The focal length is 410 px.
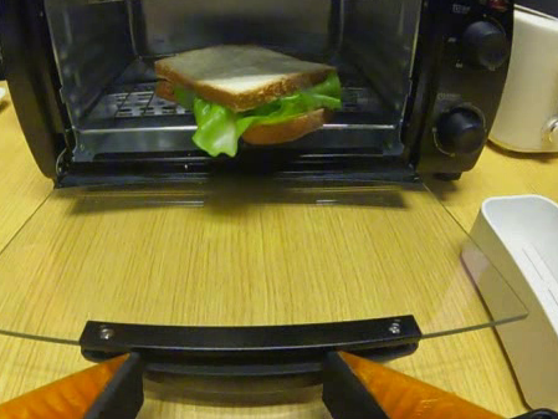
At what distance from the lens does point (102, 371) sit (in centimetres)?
12.3

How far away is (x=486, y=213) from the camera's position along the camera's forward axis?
0.216 meters

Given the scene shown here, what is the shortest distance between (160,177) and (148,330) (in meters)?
0.134

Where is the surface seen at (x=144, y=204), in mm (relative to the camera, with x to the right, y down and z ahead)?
(-95, -3, 269)

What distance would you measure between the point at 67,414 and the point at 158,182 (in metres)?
0.191

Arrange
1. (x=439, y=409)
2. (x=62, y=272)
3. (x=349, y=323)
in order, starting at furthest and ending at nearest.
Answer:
(x=62, y=272) > (x=349, y=323) > (x=439, y=409)

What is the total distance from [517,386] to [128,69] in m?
0.427

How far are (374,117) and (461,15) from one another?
0.364ft

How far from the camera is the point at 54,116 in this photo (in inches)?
8.99

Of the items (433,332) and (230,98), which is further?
(230,98)

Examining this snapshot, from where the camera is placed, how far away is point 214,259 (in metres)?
0.231

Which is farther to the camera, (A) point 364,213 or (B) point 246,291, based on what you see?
(A) point 364,213

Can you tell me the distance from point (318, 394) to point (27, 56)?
0.269m

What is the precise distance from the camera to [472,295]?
20.8 centimetres

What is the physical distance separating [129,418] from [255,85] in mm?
201

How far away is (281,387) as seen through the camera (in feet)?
0.521

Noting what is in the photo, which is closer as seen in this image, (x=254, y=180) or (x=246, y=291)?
(x=246, y=291)

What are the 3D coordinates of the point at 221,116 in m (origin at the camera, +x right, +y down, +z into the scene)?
(-0.032, -0.061, 0.220)

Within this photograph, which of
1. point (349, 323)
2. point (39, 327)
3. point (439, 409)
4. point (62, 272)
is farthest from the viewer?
point (62, 272)

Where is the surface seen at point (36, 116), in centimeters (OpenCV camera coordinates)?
(-15.9, -6.9, 21.9)

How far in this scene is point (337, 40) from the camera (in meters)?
0.404

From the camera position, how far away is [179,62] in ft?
0.853

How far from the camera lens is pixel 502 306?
0.182 m
